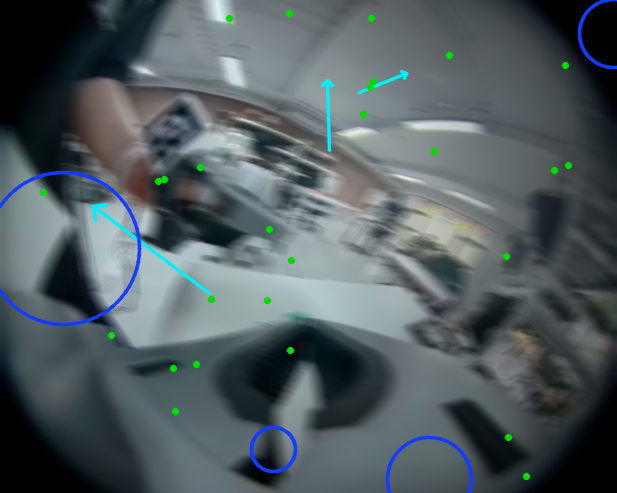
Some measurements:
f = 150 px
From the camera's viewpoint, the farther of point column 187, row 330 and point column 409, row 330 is point column 409, row 330.
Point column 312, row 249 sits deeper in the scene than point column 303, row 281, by 212.1 cm.
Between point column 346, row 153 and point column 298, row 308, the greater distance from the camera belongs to point column 346, row 153.
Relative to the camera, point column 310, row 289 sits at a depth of 26.2 cm.
